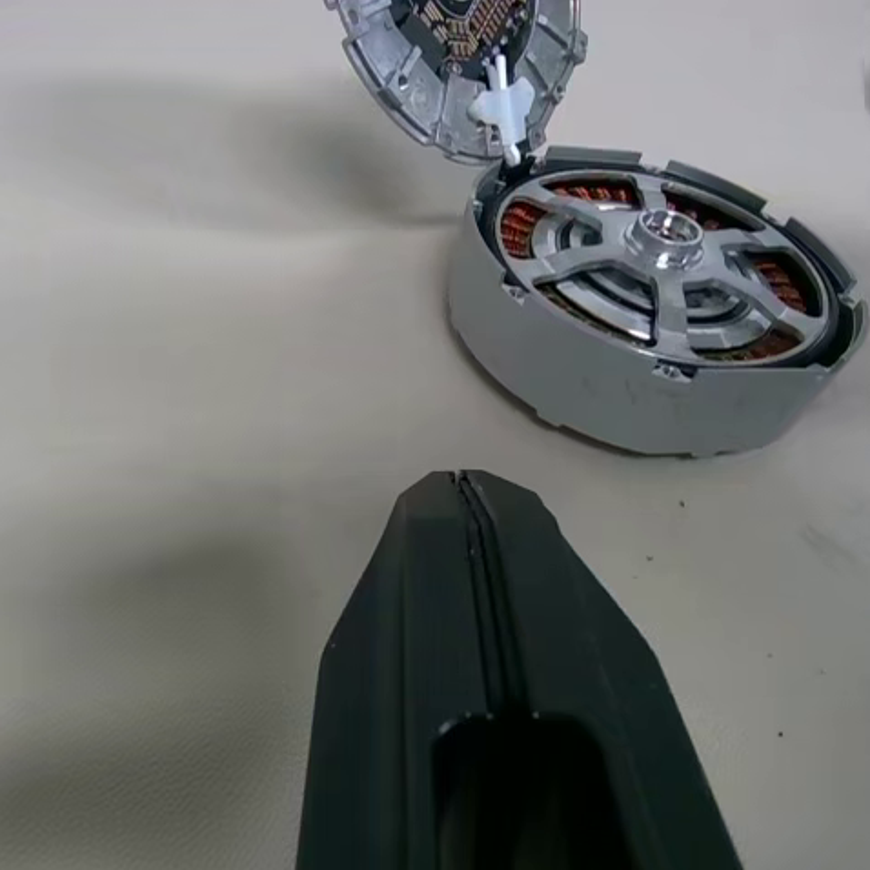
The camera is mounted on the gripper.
Can the hand, opened 4.6 cm, get around the round motor housing seen at x=663, y=319? Yes or no?
No.

Range to the round motor housing seen at x=663, y=319, in centimeters?
Approximately 16 cm.

